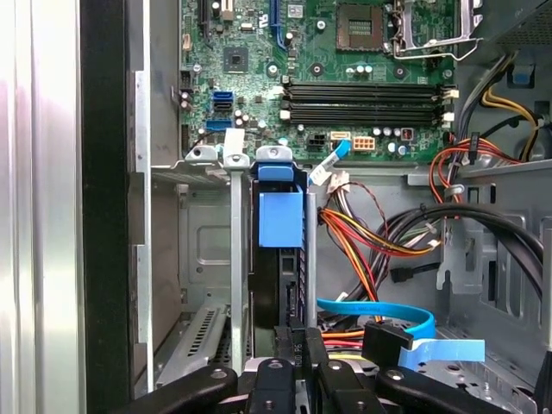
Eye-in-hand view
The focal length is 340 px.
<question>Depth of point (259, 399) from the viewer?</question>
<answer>0.090 m</answer>
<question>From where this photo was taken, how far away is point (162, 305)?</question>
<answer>0.244 m</answer>
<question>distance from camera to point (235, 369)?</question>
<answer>0.166 m</answer>
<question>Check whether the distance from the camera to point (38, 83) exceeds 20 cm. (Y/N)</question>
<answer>Y</answer>
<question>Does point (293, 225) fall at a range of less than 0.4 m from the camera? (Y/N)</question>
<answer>Y</answer>
